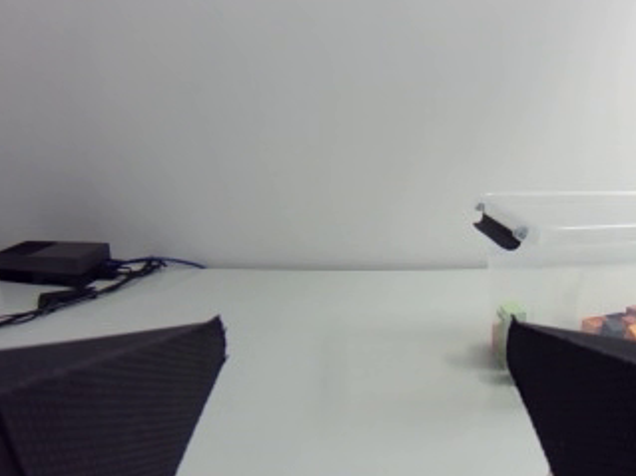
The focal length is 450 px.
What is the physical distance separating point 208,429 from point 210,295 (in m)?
0.34

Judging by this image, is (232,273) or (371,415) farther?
(232,273)

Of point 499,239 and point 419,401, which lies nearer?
point 499,239

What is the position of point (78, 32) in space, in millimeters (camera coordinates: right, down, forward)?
(-510, -414, 778)

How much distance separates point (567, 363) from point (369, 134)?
0.72 meters

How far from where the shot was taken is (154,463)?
0.239 ft

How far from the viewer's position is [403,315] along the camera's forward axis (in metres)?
0.60

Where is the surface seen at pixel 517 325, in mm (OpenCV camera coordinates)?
(46, 21, 98)

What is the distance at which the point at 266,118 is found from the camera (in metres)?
0.78

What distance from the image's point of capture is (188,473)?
316 mm

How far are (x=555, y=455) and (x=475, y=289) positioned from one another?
2.072 feet

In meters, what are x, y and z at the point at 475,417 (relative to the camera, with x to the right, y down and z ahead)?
(0.138, 0.164, 0.368)

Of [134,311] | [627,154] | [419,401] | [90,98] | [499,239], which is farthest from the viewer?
[90,98]

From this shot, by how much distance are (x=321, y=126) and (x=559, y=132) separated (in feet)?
1.40

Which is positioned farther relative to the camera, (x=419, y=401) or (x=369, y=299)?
(x=369, y=299)

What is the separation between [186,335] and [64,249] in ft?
2.74

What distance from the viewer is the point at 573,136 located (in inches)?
27.87

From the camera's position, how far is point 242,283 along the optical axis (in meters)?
0.76

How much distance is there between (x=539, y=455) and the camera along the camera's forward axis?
30.3 centimetres

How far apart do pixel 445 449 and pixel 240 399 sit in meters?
0.20

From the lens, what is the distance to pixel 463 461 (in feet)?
1.03

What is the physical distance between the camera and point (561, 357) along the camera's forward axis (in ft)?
0.25

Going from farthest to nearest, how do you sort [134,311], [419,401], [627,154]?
[627,154]
[134,311]
[419,401]
